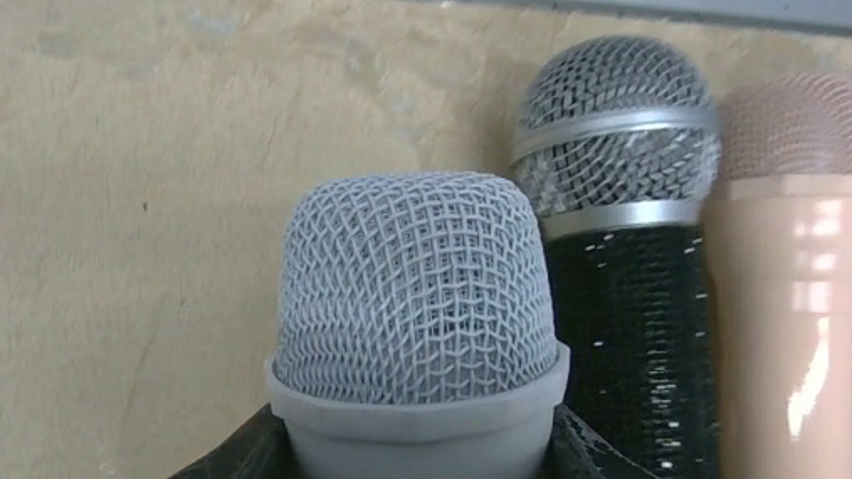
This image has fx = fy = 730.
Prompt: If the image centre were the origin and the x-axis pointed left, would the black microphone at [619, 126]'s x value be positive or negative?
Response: negative

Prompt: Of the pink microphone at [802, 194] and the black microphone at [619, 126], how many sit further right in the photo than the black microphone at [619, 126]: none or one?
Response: one

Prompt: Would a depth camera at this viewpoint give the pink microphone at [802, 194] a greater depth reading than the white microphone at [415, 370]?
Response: yes

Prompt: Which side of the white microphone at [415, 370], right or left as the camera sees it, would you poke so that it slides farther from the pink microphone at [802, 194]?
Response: right

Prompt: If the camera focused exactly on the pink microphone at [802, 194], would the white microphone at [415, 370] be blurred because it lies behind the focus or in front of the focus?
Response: in front of the focus

